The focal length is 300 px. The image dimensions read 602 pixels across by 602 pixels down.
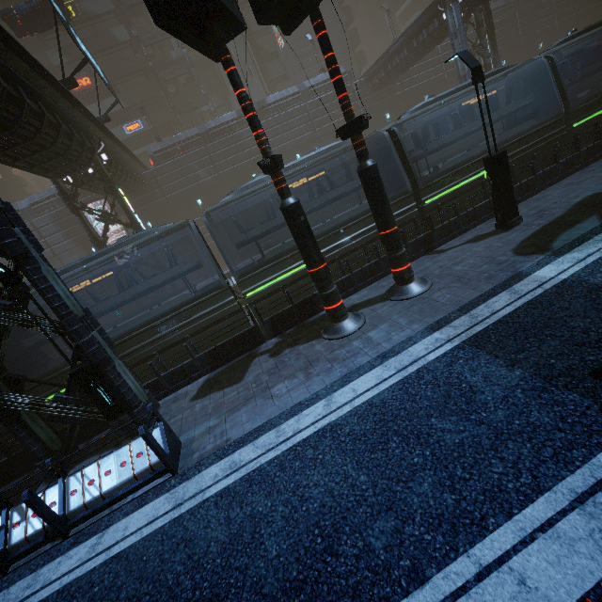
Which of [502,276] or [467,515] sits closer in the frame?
[467,515]

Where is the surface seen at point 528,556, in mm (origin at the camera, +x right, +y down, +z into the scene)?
(2271, 2554, 3010)

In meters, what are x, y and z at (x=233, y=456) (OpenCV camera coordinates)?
(-1.36, 3.14, 6.07)

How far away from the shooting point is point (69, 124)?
14219 mm

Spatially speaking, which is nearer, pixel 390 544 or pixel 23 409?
pixel 390 544

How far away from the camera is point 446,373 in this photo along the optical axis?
5.63m

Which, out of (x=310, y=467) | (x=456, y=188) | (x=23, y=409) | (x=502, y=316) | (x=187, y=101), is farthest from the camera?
(x=187, y=101)

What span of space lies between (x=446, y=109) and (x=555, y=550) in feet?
76.4

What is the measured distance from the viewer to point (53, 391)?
10.3 metres

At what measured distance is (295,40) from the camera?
41156 mm

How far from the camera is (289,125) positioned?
32.9 meters

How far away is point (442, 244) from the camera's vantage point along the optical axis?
11562mm

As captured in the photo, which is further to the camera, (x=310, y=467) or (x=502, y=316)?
(x=502, y=316)

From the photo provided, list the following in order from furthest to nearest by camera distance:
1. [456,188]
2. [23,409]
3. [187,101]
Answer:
[187,101] → [456,188] → [23,409]

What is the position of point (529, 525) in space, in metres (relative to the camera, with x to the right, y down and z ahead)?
(2.44, 2.40, 3.22)

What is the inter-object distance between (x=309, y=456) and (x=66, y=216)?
3519cm

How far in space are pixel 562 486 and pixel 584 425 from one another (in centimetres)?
96

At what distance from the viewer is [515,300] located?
22.0 ft

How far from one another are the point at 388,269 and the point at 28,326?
422 inches

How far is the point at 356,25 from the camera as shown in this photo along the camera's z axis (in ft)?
217

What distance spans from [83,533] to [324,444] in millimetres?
5168

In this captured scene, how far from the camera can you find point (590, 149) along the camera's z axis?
12469mm

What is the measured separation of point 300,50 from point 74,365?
1965 inches
